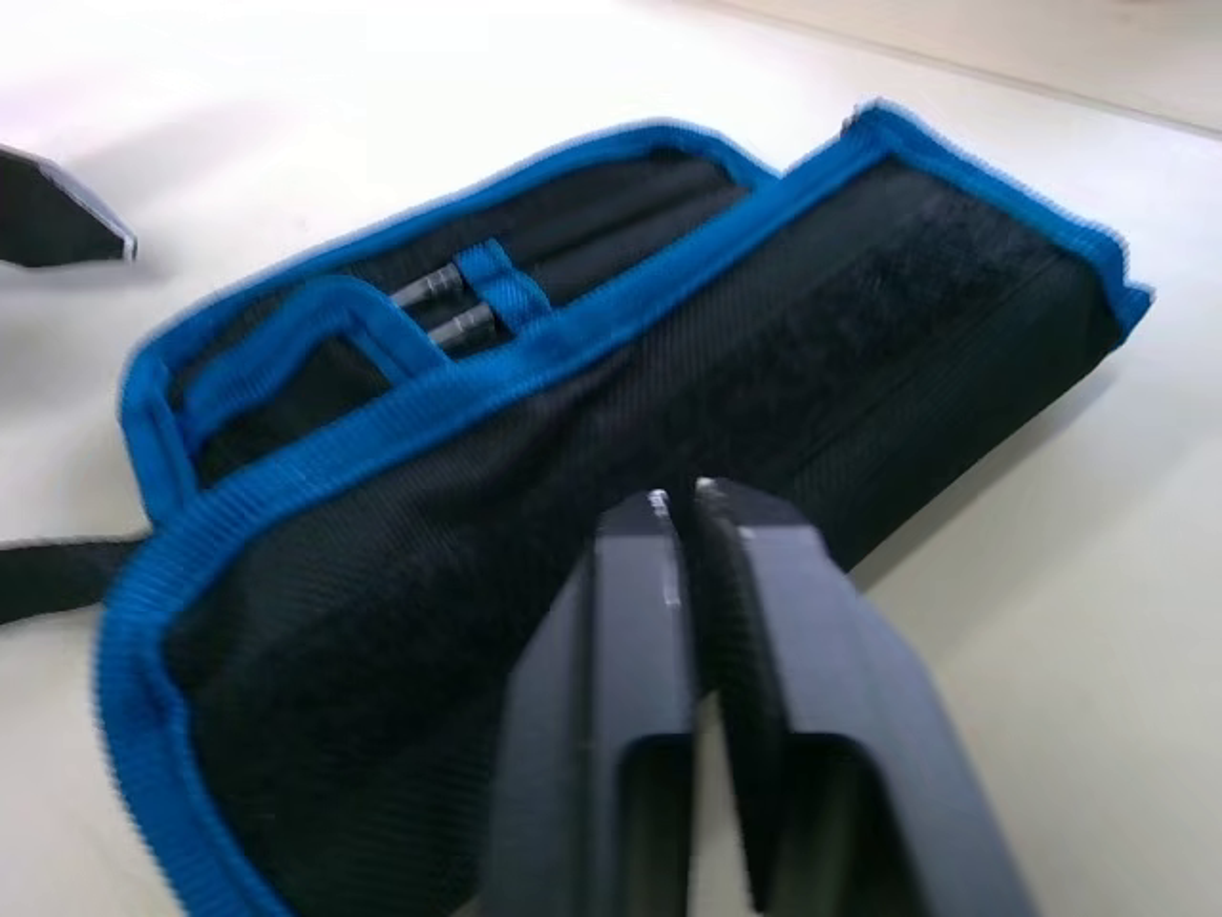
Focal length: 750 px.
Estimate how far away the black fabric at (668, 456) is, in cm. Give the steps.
True size ≈ 16.4 cm
Edge pixels: (231, 827), (973, 199)
Size in the image = sqrt((973 - 231)^2 + (827 - 199)^2) = 972 px
Distance = focal length * true size / size in the image = 750 * 16.4 / 972 = 12.7 cm
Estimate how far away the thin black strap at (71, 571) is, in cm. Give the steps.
True size ≈ 1.2 cm
Edge pixels: (69, 542), (74, 607)
Size in the image = sqrt((74 - 69)^2 + (607 - 542)^2) = 65 px
Distance = focal length * true size / size in the image = 750 * 1.2 / 65 = 13.8 cm
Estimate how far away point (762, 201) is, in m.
0.153
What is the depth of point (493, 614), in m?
0.111
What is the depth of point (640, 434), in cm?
12.4
